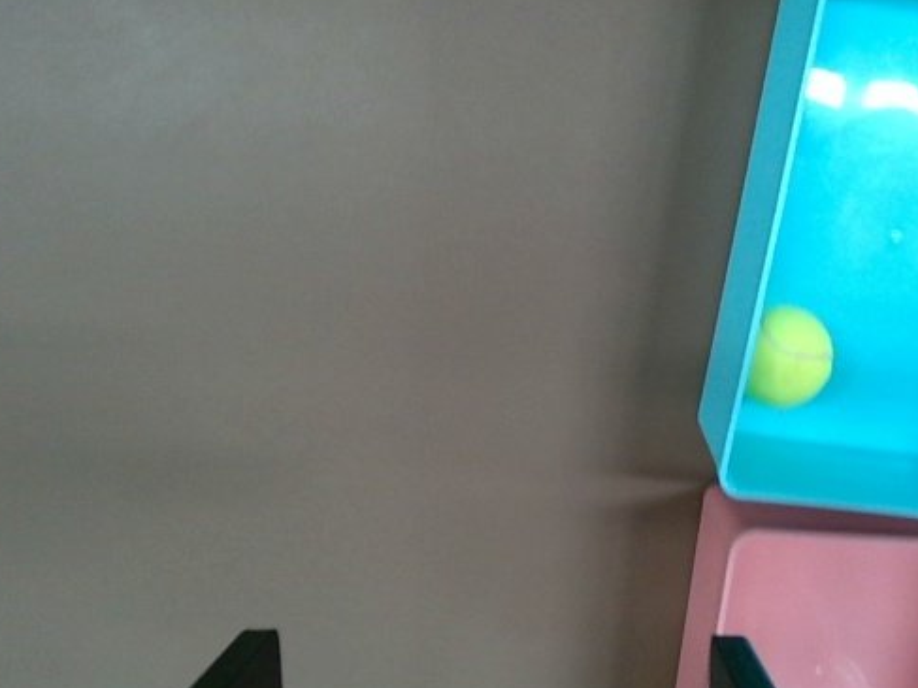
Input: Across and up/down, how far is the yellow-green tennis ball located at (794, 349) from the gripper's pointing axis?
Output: right: 16.7cm; up: 4.8cm
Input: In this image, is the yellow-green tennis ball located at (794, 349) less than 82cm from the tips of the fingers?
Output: yes
